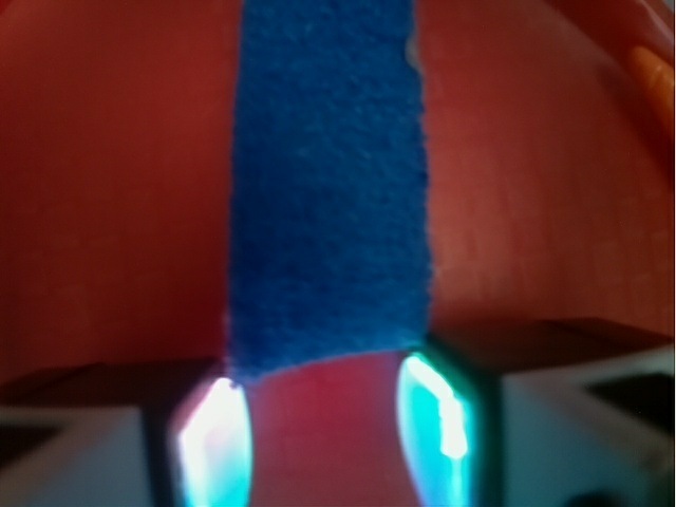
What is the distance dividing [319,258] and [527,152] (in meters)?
0.05

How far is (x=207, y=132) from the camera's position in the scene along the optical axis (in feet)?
0.24

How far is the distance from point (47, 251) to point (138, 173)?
0.03 m

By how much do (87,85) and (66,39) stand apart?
1.4 centimetres

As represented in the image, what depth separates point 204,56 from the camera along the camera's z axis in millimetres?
74

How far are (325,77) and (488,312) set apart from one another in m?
0.06

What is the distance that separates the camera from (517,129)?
0.07 m

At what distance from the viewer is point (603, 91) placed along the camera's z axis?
0.07 m

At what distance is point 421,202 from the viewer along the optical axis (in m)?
0.07

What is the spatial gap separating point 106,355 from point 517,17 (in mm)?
120

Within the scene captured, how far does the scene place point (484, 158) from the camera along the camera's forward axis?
0.07 metres

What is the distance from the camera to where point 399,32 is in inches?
2.90

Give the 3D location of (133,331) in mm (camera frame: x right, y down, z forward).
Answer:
(-40, 15, 73)

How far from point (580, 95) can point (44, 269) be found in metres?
0.13

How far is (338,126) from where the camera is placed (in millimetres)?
73

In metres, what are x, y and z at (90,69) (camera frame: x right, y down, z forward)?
(-0.052, -0.043, 0.074)

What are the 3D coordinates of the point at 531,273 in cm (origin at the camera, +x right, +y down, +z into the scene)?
(4.6, 0.3, 7.4)

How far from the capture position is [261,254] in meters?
0.07
